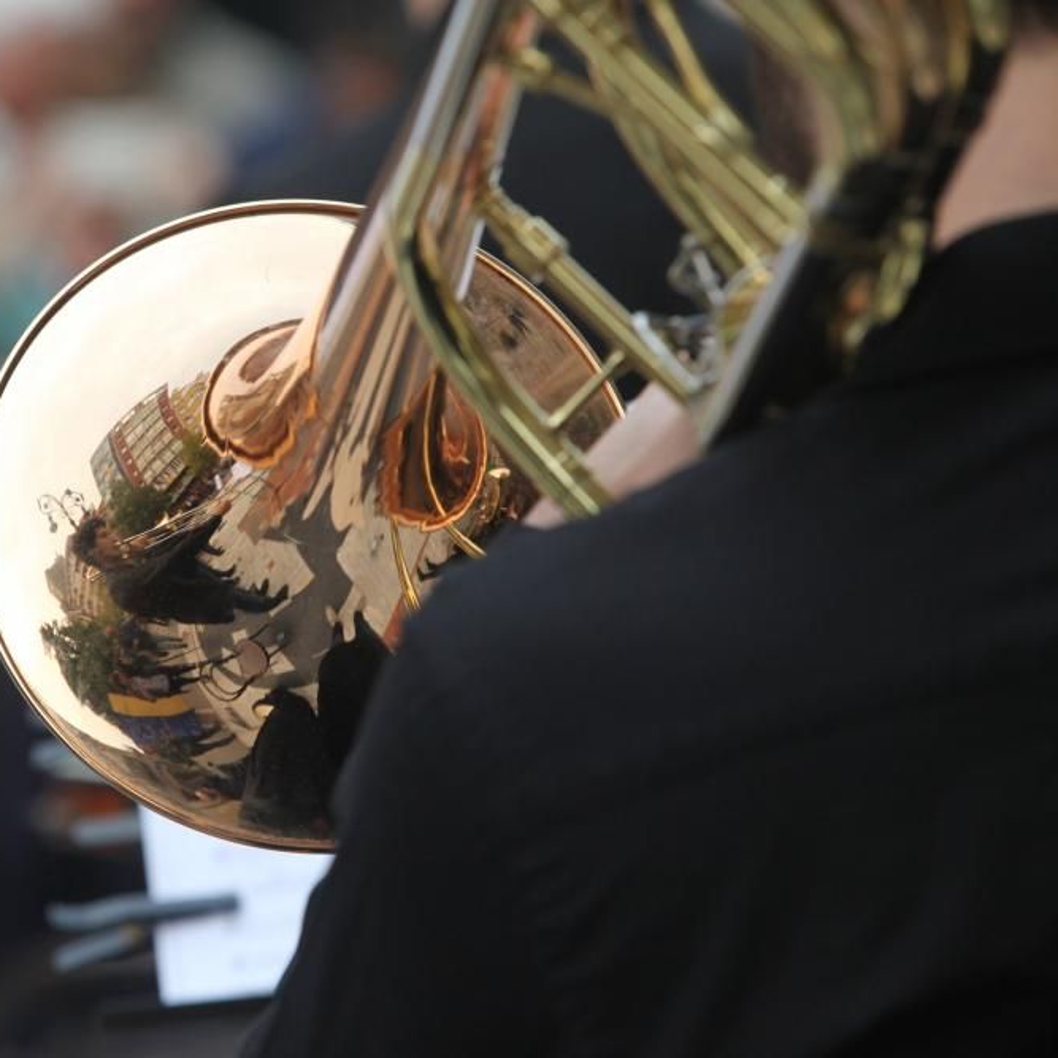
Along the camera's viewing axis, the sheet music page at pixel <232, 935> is 56.8 in out.
